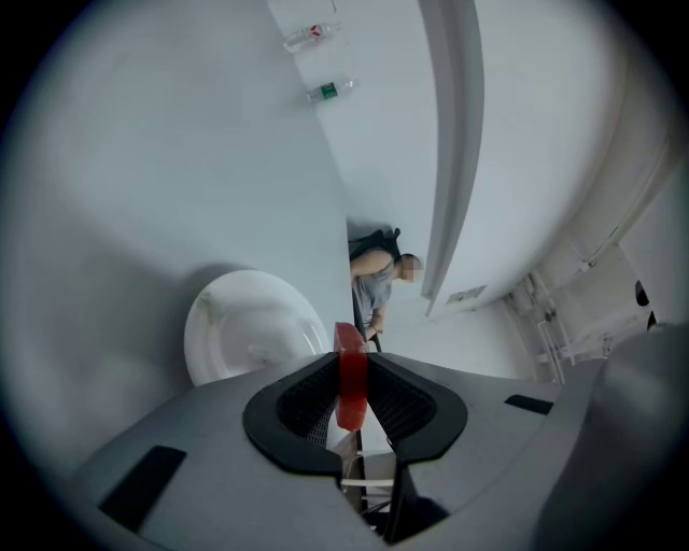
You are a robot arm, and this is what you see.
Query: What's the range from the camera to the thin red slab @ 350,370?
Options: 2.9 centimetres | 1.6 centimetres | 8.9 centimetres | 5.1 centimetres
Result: 8.9 centimetres
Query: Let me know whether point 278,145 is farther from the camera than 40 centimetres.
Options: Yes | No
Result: No
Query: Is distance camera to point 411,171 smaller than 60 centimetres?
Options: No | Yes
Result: No
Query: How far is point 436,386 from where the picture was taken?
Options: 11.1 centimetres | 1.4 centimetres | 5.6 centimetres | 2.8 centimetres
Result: 5.6 centimetres
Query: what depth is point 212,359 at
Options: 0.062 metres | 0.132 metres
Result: 0.062 metres
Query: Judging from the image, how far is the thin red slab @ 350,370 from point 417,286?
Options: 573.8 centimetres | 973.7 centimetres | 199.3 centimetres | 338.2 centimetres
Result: 199.3 centimetres
